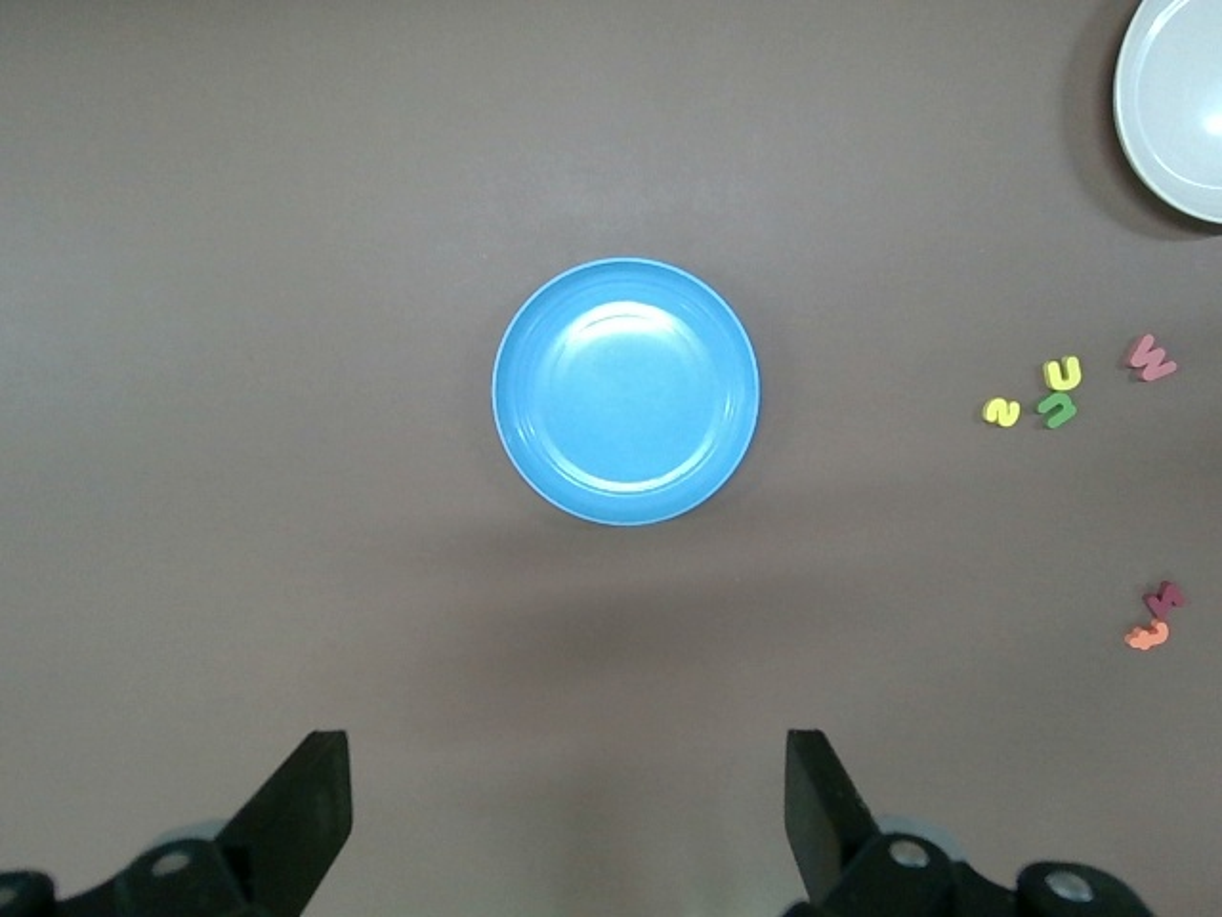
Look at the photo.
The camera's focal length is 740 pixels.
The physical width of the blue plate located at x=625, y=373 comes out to 0.197 m.
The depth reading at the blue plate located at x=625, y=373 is 0.564 m.
